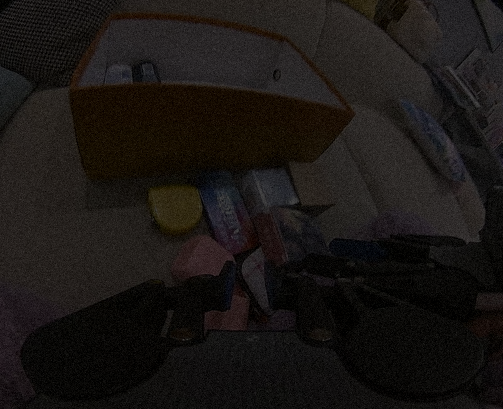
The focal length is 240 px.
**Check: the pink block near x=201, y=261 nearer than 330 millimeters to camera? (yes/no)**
Yes

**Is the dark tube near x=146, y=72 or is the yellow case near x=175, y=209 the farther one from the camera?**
The dark tube is farther.

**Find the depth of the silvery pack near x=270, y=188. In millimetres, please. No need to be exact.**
It's 235 millimeters away.

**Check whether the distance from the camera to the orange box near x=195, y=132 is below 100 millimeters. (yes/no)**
No

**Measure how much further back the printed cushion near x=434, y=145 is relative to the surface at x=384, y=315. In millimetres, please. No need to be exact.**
494 millimeters farther.

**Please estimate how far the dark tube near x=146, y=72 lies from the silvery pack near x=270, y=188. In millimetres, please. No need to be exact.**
I'd say 243 millimeters.

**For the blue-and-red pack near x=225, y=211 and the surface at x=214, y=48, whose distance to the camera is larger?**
The surface at x=214, y=48 is deeper.

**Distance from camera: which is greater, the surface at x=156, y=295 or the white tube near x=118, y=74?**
Probably the white tube near x=118, y=74.

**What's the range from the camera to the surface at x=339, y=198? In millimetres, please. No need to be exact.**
The camera is 348 millimeters from the surface at x=339, y=198.

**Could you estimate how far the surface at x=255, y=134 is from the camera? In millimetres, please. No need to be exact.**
The surface at x=255, y=134 sits about 231 millimeters away.

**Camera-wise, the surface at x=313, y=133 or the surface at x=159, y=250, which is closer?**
I'd say the surface at x=159, y=250.

